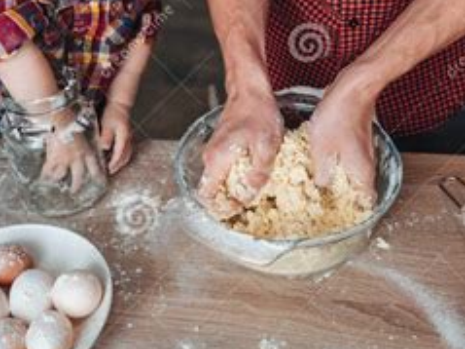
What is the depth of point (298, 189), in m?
1.00
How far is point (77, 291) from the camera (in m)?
0.92
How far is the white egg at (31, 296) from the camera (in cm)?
92.8
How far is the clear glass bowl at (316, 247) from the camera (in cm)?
98.0
